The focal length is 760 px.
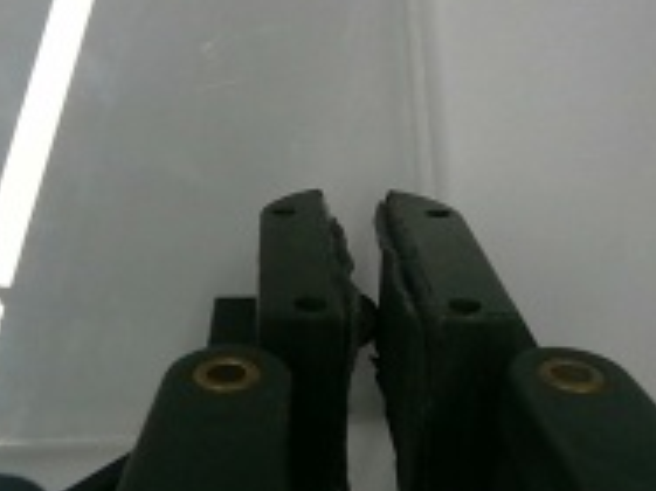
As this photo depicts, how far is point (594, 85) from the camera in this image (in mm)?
126

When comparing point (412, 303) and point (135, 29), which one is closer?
point (412, 303)

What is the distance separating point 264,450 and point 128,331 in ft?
0.164

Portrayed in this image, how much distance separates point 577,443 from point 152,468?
3.6 cm

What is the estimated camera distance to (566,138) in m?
0.124

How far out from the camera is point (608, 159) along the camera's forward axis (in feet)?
0.406

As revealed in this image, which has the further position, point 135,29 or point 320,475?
point 135,29

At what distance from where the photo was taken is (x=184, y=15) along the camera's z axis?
0.394ft

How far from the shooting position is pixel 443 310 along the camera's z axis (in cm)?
7.9

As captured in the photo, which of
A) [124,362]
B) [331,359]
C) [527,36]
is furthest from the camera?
[527,36]

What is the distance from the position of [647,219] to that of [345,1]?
0.060m

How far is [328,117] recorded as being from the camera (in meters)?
0.115

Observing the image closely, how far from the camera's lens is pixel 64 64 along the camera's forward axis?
126 millimetres

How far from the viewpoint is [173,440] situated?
6.5 cm

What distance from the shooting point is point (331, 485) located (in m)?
0.082

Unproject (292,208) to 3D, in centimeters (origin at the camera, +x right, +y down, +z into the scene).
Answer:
(-0.5, -0.5, 10.2)

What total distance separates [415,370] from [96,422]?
50 mm

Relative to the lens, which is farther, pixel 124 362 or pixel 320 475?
pixel 124 362

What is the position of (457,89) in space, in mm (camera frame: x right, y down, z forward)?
(21, -25, 126)

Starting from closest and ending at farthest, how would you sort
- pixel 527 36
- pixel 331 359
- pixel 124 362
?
pixel 331 359, pixel 124 362, pixel 527 36

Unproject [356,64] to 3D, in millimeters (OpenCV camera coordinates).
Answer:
(4, -27, 117)

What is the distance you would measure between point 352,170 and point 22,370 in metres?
0.056

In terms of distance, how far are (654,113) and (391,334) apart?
0.063m
